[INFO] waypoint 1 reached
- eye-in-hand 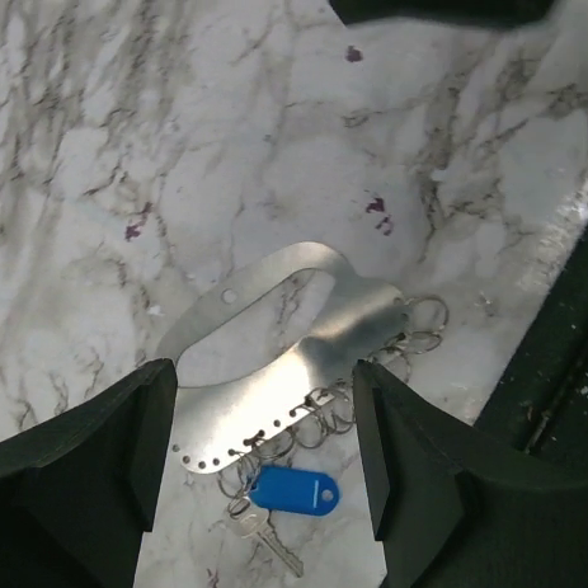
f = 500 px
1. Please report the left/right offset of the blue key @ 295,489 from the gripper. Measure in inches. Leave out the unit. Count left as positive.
-0.5
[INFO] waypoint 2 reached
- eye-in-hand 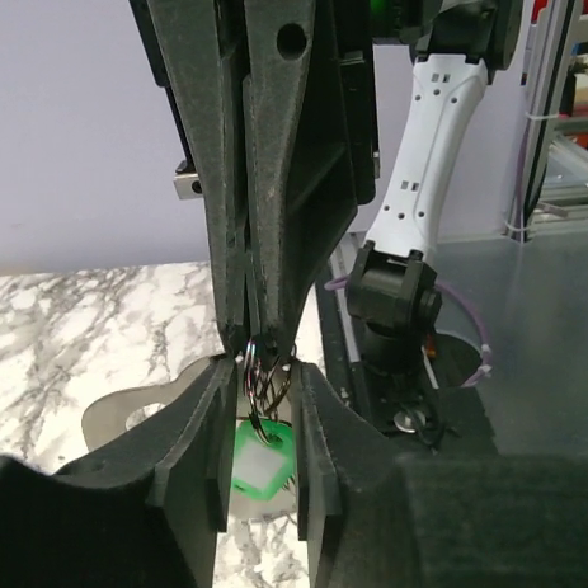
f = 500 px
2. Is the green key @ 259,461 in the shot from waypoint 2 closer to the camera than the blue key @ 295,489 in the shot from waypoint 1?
yes
